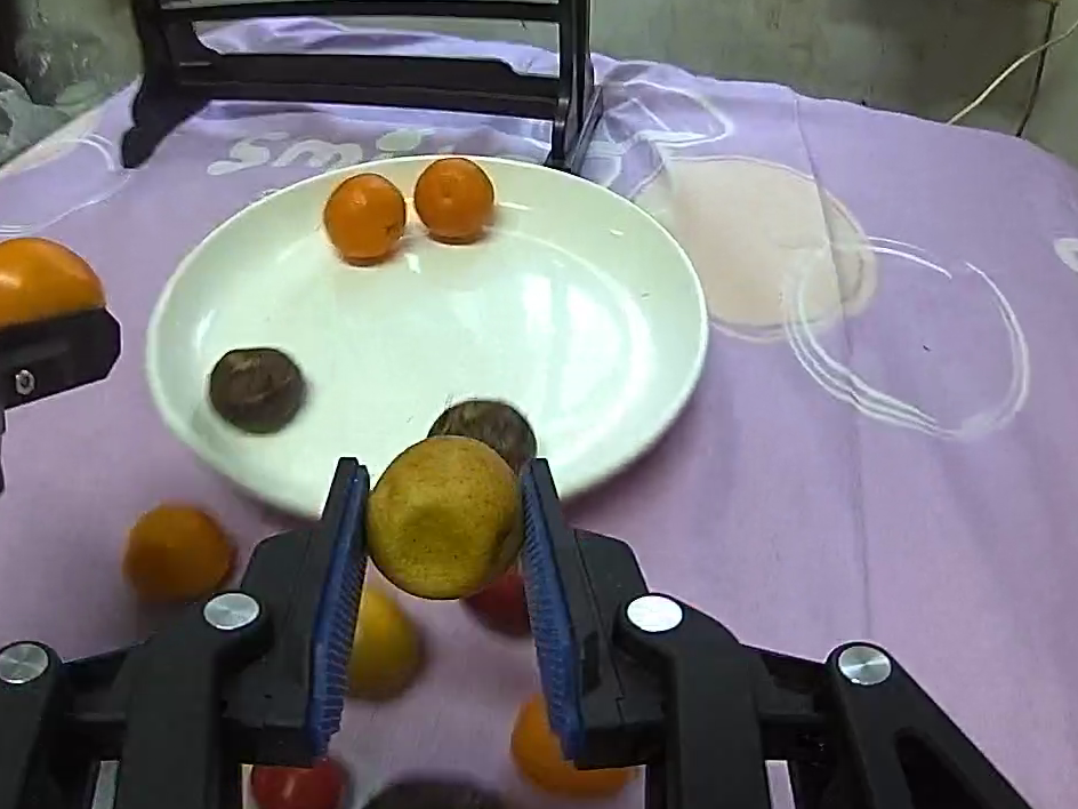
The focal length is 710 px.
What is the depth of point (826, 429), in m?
0.272
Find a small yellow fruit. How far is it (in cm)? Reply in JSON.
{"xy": [443, 515], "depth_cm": 10.4}
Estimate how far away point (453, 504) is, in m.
0.105
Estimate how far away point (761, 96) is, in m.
0.501
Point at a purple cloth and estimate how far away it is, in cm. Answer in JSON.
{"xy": [951, 443], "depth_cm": 25.1}
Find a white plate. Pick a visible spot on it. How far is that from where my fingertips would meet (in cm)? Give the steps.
Where the fingertips would meet: at (450, 496), depth ≈ 12.9 cm
White plate: at (570, 314), depth ≈ 34.0 cm
Ahead = object depth - fingertip depth = 34.0 - 12.9 = 21.1 cm
Right of the fingertips ≈ 6.1 cm
Down from the fingertips ≈ -3.0 cm
Straight-line distance = √(ahead² + right² + down²) = √(21.1² + 6.1² + (-3.0)²) = 22.2 cm
